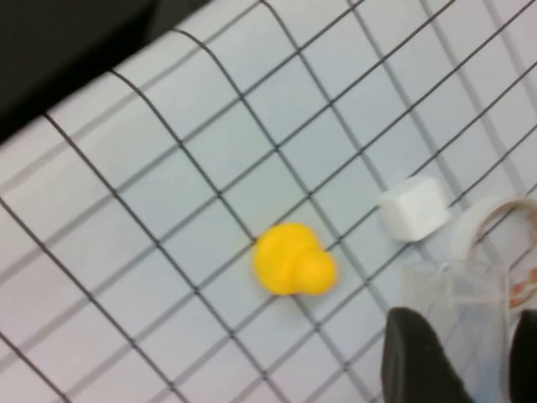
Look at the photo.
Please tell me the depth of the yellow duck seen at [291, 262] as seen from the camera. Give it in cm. about 38.0 centimeters
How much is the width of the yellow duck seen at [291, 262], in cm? about 6.2 centimeters
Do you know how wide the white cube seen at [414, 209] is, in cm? about 5.5 centimeters
